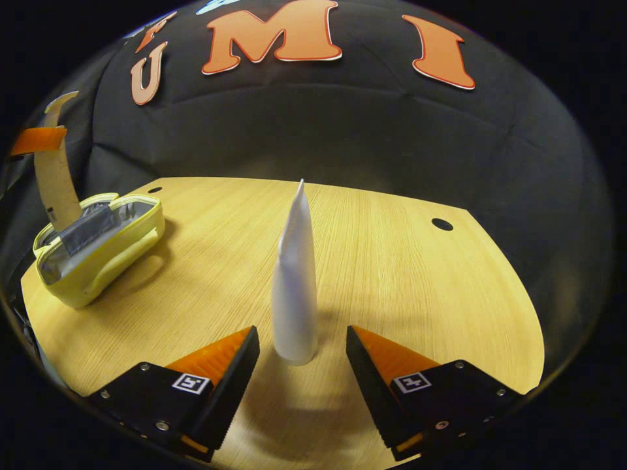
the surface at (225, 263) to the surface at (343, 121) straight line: 38.8 centimetres
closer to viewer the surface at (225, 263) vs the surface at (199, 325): The surface at (199, 325)
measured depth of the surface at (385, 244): 31.7 centimetres
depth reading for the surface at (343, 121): 38.4 centimetres
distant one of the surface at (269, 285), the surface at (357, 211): The surface at (357, 211)
